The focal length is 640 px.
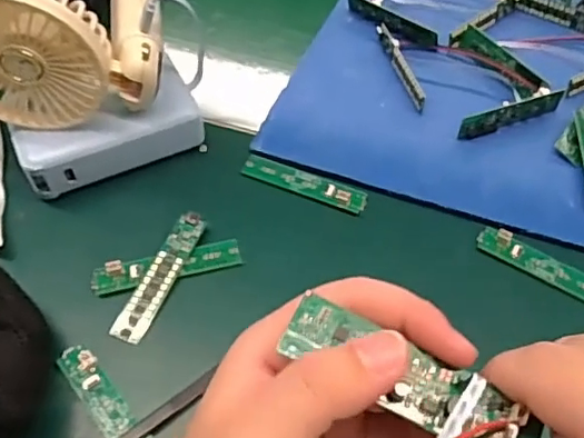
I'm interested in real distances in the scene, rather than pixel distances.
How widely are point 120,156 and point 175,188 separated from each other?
40 mm

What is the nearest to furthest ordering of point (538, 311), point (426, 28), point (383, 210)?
1. point (538, 311)
2. point (383, 210)
3. point (426, 28)

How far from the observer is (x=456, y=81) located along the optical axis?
465 mm

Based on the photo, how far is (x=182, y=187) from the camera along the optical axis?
16.96 inches

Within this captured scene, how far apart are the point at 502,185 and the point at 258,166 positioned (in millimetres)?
162

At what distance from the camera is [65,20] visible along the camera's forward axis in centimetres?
35.1

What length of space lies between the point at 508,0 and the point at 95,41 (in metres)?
0.328

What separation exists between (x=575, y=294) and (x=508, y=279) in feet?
0.132

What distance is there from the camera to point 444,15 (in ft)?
1.611

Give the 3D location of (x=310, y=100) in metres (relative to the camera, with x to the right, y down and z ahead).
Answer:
(0.014, -0.085, 0.458)

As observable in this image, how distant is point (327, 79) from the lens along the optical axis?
46.7cm

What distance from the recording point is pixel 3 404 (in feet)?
1.030

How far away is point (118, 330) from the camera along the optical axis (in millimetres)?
366

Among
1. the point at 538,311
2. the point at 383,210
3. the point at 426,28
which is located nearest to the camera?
the point at 538,311

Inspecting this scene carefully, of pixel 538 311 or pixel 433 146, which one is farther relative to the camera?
pixel 433 146

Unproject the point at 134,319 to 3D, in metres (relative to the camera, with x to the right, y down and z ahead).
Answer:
(-0.088, 0.057, 0.369)

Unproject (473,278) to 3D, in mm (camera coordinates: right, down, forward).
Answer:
(111, 36, 381)

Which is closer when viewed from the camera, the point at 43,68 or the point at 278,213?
the point at 43,68

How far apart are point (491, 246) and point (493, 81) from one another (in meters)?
0.142

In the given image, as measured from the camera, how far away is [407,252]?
0.395 m

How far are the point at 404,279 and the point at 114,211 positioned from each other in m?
0.192

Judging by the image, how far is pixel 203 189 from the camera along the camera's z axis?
0.428 m
